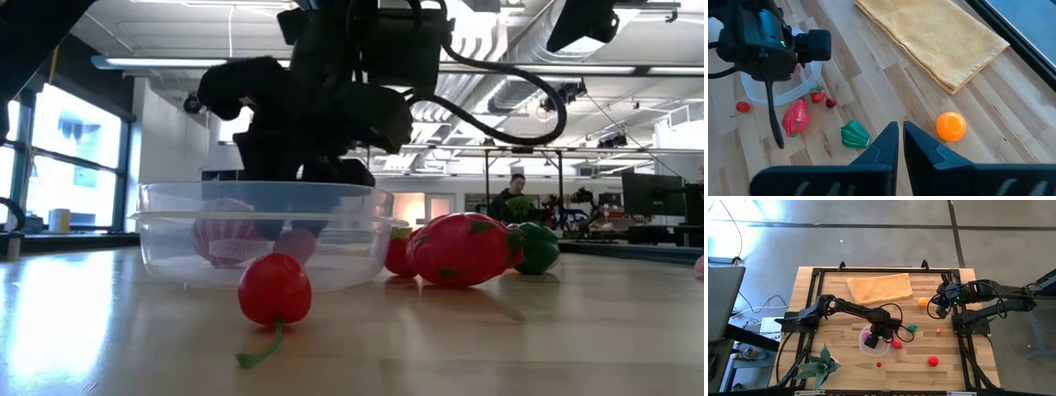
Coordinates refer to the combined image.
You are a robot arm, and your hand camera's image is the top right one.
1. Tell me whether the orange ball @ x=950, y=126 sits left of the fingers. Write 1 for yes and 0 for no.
0
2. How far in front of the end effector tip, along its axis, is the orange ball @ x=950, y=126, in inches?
7.7 in in the pointing direction.
